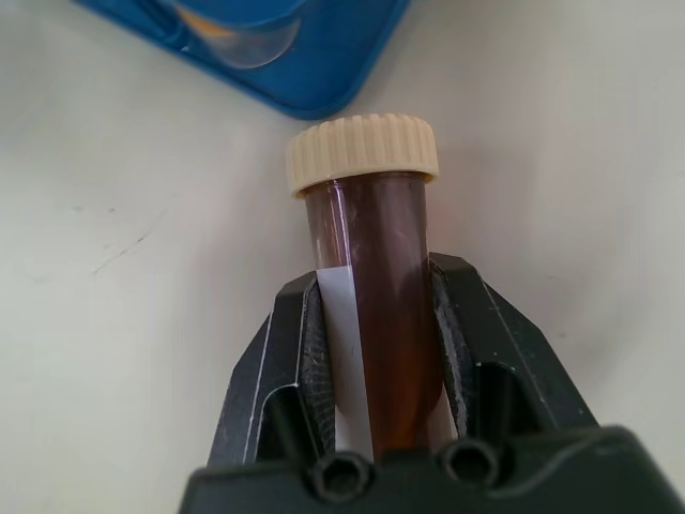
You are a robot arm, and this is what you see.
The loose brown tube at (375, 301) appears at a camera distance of 8.1 cm.
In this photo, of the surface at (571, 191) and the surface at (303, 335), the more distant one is the surface at (571, 191).
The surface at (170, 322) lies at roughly 11.8 cm from the camera.
